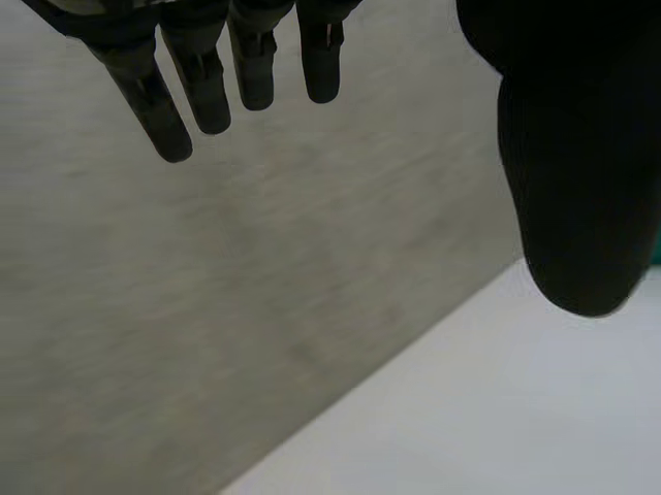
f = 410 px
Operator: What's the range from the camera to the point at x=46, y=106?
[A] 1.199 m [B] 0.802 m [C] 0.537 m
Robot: C
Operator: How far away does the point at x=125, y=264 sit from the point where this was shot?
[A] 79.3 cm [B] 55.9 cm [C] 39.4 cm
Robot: B
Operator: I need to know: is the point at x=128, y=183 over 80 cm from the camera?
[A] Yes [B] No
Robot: B
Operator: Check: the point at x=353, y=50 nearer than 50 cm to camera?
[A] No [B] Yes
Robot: A
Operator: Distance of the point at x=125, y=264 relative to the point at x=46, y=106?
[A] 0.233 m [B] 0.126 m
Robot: A
